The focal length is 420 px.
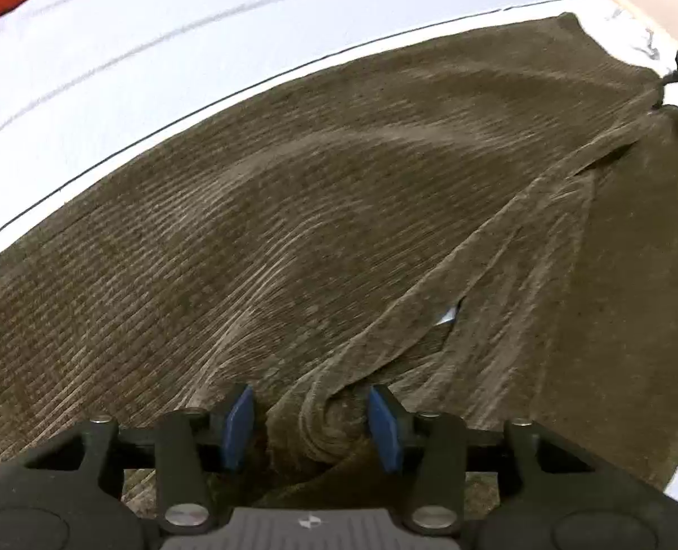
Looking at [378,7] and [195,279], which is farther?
[378,7]

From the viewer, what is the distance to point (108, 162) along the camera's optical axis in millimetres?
294

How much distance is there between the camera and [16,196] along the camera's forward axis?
26.7 centimetres

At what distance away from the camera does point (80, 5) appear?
0.40 meters

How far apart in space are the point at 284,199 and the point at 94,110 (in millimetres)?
225

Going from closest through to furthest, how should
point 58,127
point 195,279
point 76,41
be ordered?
1. point 195,279
2. point 58,127
3. point 76,41

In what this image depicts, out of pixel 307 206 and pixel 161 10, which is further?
pixel 161 10

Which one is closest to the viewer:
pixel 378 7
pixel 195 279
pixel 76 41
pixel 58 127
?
pixel 195 279

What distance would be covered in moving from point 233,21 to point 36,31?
27.4cm

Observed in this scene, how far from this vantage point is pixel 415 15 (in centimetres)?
46.6

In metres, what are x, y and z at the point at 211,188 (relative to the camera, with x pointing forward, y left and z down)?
(0.262, 0.083, -0.057)

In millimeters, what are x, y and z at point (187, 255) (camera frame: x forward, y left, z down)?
(232, 87, -12)

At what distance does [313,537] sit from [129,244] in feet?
0.74

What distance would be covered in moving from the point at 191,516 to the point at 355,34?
1.574 ft

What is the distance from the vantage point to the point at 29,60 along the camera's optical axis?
0.34 metres

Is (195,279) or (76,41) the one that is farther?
(76,41)

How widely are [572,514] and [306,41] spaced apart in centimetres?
45.7

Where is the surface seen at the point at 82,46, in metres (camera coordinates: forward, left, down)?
(0.362, 0.288, -0.270)

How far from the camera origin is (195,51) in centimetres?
37.1

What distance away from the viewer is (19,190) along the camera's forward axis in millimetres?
270

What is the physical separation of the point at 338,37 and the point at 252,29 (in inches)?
3.73

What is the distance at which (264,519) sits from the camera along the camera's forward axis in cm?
5.9

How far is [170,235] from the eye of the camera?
239 mm
